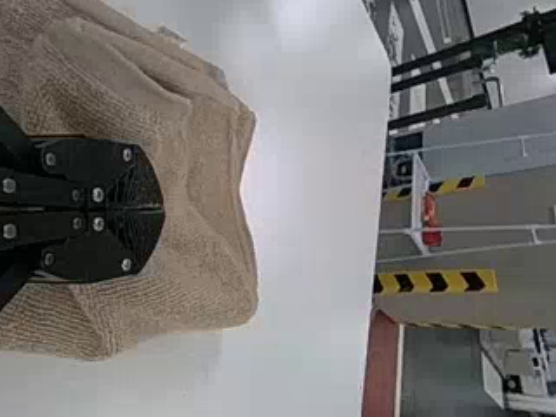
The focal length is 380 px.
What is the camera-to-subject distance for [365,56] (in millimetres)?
711

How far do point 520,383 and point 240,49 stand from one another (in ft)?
30.17

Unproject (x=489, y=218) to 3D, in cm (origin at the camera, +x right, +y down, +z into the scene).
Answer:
(120.2, 5.5, 209.6)

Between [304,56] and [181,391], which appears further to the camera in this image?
[304,56]

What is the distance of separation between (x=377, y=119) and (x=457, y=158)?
1869mm

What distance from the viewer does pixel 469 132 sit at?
244.1 cm

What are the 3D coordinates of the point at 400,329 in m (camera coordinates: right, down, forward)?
(1.014, 0.999, 3.081)

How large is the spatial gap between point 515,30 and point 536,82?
7.17 metres

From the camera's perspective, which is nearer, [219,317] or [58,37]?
[58,37]

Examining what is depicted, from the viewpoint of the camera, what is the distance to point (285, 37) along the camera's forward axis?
47.8 centimetres

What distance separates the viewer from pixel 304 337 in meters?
0.42

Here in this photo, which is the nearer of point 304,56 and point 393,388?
point 304,56

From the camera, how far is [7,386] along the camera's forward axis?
199 mm

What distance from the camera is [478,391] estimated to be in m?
5.22

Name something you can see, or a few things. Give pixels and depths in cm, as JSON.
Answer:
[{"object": "towel", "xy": [212, 261], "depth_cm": 28.7}]

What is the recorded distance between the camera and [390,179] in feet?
8.71

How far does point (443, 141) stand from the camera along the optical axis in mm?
2526

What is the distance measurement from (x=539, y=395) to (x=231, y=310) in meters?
9.23
